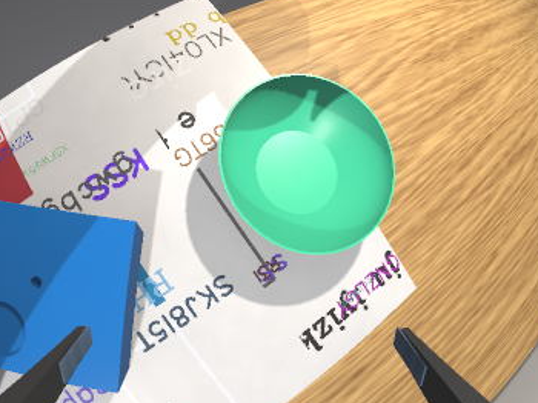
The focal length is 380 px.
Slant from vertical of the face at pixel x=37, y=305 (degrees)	90
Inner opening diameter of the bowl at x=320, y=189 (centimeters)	14
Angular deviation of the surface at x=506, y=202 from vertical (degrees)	90
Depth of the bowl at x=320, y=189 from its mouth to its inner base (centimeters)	4
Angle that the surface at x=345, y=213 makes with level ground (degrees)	40
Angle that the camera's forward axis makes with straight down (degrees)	18
